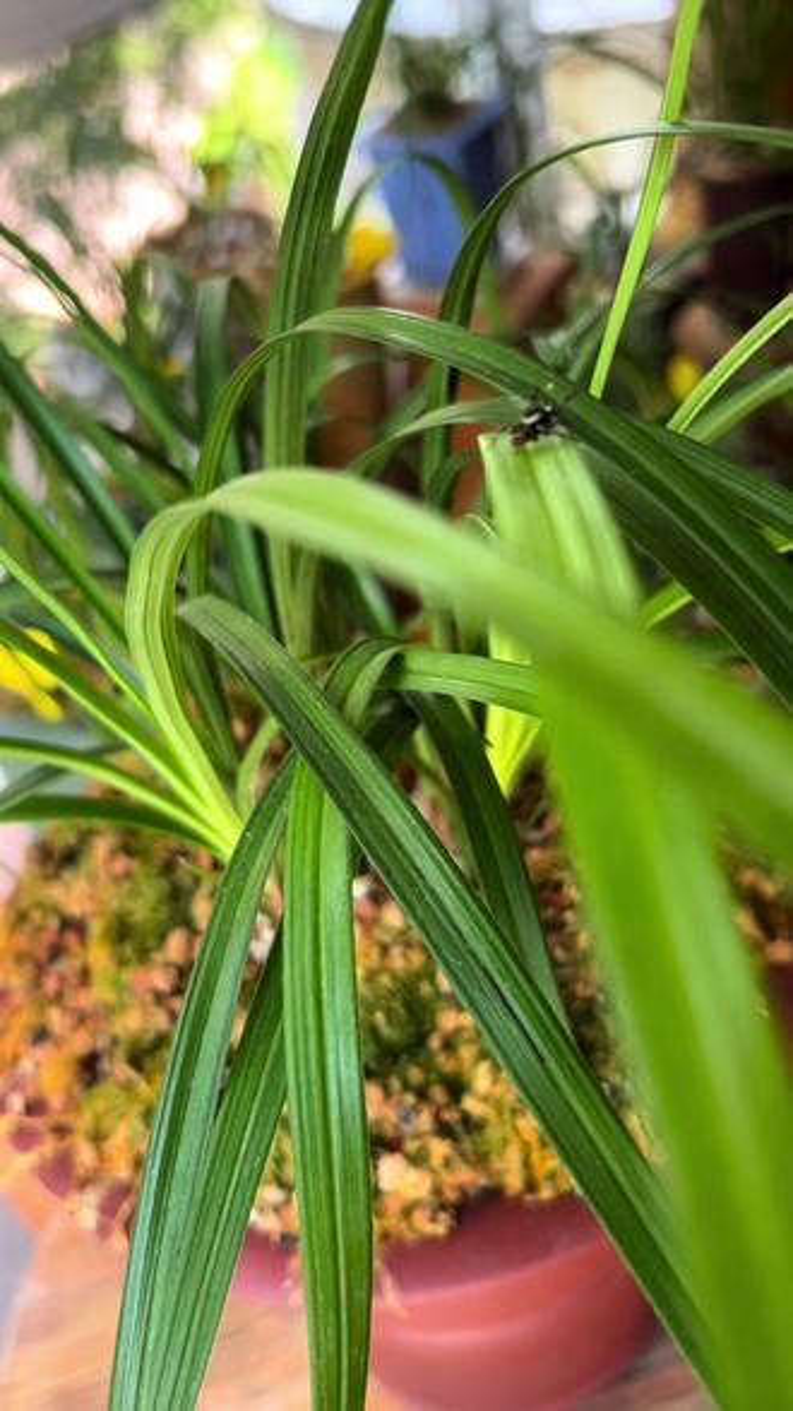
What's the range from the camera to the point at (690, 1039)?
I'd estimate 65.3 centimeters.
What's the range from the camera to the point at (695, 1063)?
I'd estimate 65.2 centimeters.
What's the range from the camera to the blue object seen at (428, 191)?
I'd estimate 143.0 centimeters.
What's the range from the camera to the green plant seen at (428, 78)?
I'd estimate 147.5 centimeters.
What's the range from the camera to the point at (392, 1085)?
I'd estimate 96.6 centimeters.
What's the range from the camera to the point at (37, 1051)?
I'd estimate 100.0 centimeters.
